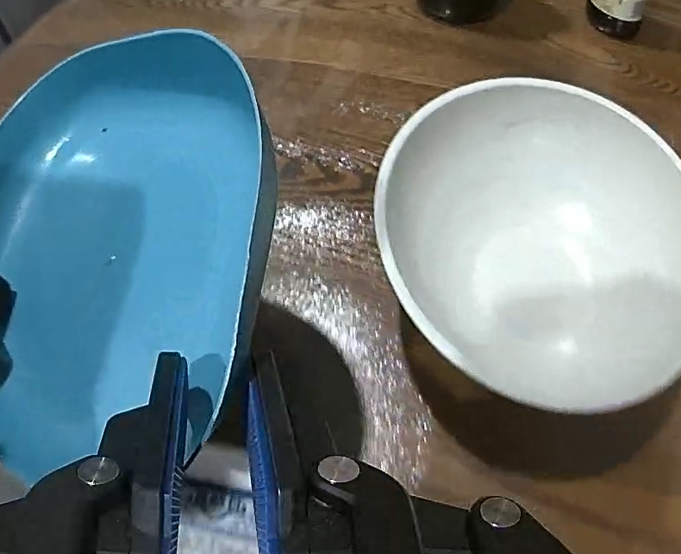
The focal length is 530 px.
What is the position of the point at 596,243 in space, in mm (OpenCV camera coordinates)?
(117, -12, 221)

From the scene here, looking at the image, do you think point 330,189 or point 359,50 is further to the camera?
point 359,50

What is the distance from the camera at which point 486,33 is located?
0.321 m

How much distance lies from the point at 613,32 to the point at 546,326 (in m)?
0.233

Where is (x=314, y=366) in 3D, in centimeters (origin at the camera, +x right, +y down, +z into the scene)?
(-1.0, 3.7, 21.9)

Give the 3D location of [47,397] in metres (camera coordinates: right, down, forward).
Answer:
(-0.087, 0.039, 0.141)

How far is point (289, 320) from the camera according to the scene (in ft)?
0.753

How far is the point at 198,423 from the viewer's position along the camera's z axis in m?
0.121

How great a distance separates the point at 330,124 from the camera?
0.933 feet

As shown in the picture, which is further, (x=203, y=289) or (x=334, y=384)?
(x=334, y=384)

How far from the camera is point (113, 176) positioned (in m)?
0.167

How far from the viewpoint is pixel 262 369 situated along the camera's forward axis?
112mm

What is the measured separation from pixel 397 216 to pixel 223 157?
0.238 feet

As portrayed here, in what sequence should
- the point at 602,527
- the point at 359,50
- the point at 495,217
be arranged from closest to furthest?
1. the point at 602,527
2. the point at 495,217
3. the point at 359,50

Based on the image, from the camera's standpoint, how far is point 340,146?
276mm

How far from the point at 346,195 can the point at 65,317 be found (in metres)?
0.151

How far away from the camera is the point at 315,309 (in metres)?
0.232

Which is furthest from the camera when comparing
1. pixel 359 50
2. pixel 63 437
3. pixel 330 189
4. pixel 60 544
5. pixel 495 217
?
pixel 359 50

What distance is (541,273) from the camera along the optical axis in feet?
0.745

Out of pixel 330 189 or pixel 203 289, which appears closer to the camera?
pixel 203 289

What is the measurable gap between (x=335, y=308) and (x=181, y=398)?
133 mm

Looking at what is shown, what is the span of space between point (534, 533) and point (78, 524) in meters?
0.068

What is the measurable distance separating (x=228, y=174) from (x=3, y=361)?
0.313 ft
